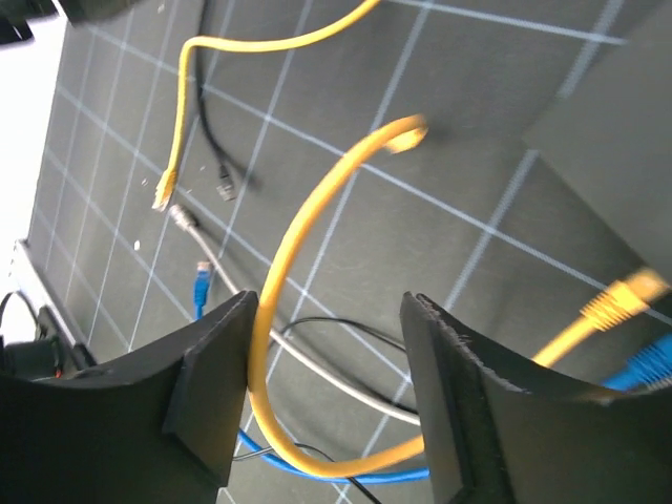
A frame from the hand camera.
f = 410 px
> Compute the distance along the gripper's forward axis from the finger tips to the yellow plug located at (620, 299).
~19 mm.
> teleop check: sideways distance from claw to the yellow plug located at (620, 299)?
Right: 130 mm.
